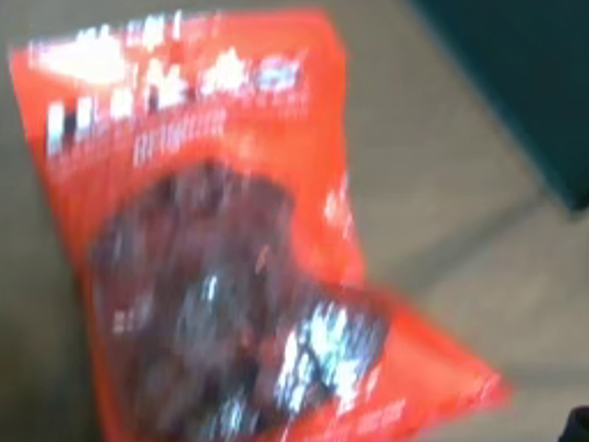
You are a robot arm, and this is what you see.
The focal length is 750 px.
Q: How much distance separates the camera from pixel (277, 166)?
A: 22.5 centimetres.
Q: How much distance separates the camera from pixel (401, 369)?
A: 20.6 centimetres.
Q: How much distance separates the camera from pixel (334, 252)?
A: 23.1 centimetres.
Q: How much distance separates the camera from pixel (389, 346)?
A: 20.7 centimetres.
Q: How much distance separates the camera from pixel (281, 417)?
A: 19.5 centimetres.
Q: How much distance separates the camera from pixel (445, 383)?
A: 20.9 centimetres.
